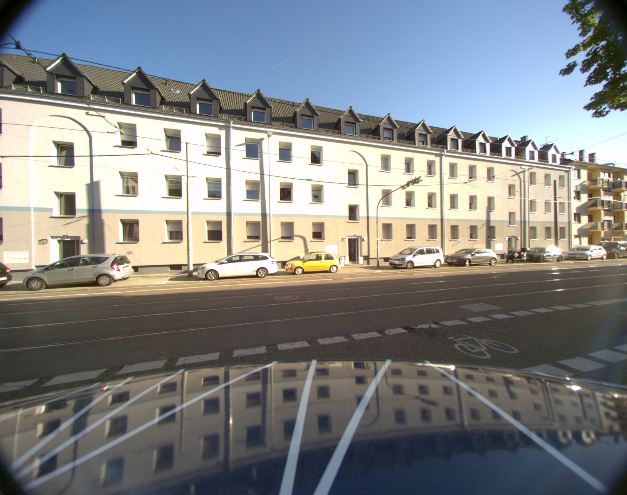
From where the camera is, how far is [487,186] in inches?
906

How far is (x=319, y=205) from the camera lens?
58.3 feet

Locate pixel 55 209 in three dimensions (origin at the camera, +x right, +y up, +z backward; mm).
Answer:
(-15602, 2435, -13226)

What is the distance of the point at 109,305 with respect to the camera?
284 inches

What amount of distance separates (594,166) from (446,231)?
27.1 meters

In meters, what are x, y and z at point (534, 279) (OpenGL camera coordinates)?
(9.76, -1.32, -9.79)

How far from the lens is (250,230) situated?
652 inches

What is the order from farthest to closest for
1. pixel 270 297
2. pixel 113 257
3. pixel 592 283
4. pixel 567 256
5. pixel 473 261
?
pixel 567 256
pixel 473 261
pixel 113 257
pixel 592 283
pixel 270 297

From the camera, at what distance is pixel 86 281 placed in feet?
35.0

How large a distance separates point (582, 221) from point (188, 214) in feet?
145

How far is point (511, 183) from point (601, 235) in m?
18.3

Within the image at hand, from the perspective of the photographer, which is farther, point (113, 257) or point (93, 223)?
point (93, 223)

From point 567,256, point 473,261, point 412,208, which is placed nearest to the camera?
point 473,261

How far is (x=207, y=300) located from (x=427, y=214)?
797 inches

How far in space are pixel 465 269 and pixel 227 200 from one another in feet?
55.7

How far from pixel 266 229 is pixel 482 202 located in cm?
2228

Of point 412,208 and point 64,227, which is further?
point 412,208

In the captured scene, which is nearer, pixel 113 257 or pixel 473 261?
pixel 113 257

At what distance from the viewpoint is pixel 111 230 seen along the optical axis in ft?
45.4

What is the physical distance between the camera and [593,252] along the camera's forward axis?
22286 millimetres

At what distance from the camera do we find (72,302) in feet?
25.4

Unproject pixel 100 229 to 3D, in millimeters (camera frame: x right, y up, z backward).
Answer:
(-13304, 1282, -13695)

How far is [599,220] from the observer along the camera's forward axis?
27.9 metres
